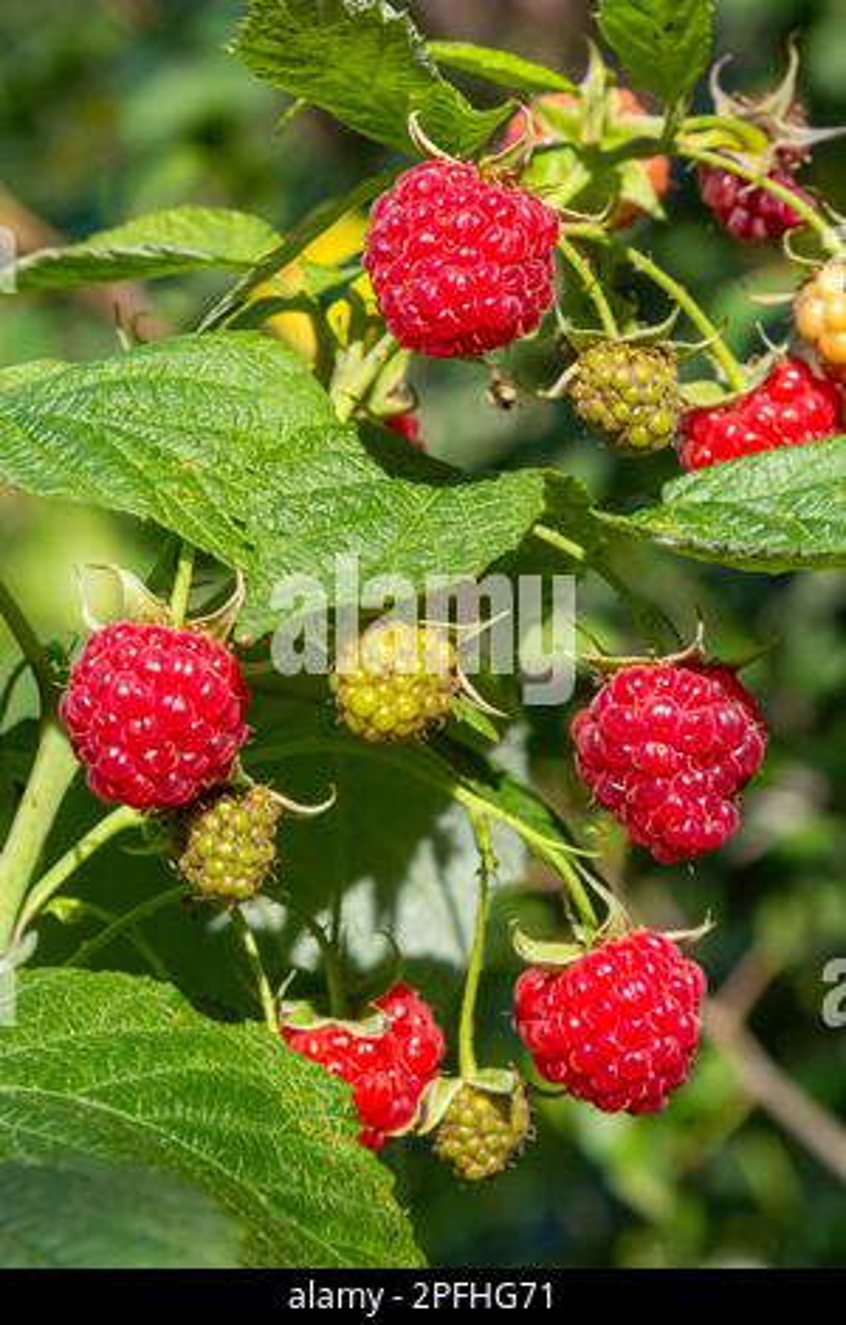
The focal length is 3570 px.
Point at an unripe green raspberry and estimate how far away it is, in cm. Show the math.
Location: (396, 680)
Edge pixels: (342, 717), (452, 646)
Span in the image = sqrt((452 - 342)^2 + (717 - 646)^2) = 131 px
Real span: about 1.3 cm
Depth = focal length * real span / span in the image = 3570 * 1.3 / 131 = 35.4 cm
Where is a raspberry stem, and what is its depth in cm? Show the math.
Location: (477, 945)
Edge pixels: (466, 1078), (486, 816)
Span in the image = sqrt((486 - 466)^2 + (1078 - 816)^2) = 263 px
Real span: about 2.8 cm
Depth = focal length * real span / span in the image = 3570 * 2.8 / 263 = 38.0 cm
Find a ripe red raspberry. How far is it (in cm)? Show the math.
Location: (669, 754)
Edge pixels: (650, 663), (692, 855)
Span in the image = sqrt((692 - 650)^2 + (855 - 663)^2) = 197 px
Real span: about 2.1 cm
Depth = focal length * real span / span in the image = 3570 * 2.1 / 197 = 38.1 cm
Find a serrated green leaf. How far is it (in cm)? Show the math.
Location: (153, 249)
Edge pixels: (15, 272), (272, 229)
Span in the image = sqrt((272 - 15)^2 + (272 - 229)^2) = 261 px
Real span: about 3.0 cm
Depth = focal length * real span / span in the image = 3570 * 3.0 / 261 = 41.0 cm
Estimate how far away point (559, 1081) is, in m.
0.395
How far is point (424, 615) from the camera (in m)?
0.374
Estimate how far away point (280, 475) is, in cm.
36.1
